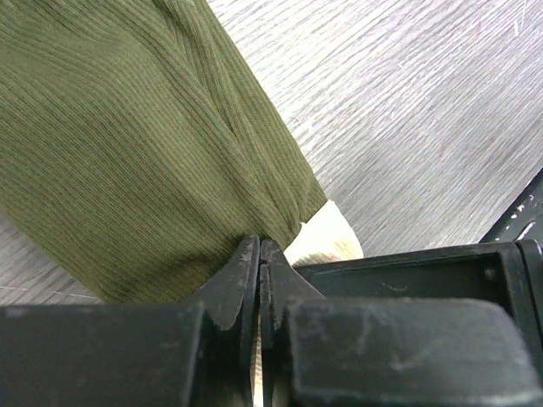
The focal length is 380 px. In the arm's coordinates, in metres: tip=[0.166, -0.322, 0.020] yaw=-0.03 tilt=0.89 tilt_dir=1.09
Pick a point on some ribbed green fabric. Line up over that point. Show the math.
Ribbed green fabric: pixel (83, 93)
Where the gripper would land: (248, 242)
Error right in the image ≈ -0.061 m
Error up in the image ≈ 0.053 m
Image right, in the arm's axes = (cos(yaw), sin(yaw)) = (cos(-0.03), sin(-0.03)) = (1.000, -0.030)
Image up, in the arm's axes = (-sin(yaw), cos(yaw)) = (0.030, 1.000)
Move = error right × image right + error up × image up = -0.061 × (1.000, -0.030) + 0.053 × (0.030, 1.000) = (-0.059, 0.055) m
Goal = tip + move = (0.166, -0.322) + (-0.059, 0.055) = (0.107, -0.267) m
Distance to move = √((-0.059)² + 0.055²) = 0.081 m
Lined up already (within 0.02 m)? 0.081 ≥ 0.02, so no
